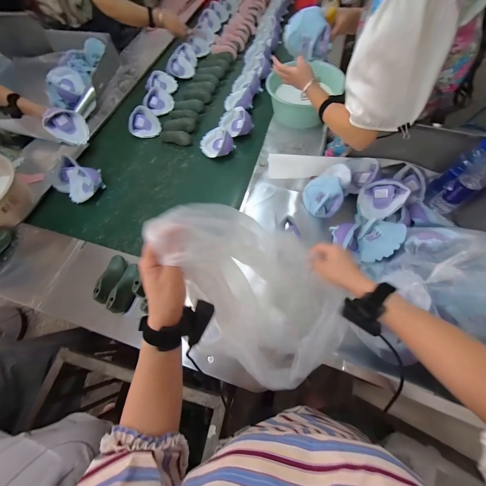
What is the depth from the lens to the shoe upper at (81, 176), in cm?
82.5
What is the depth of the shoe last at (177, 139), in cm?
93.0
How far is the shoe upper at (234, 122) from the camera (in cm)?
92.4
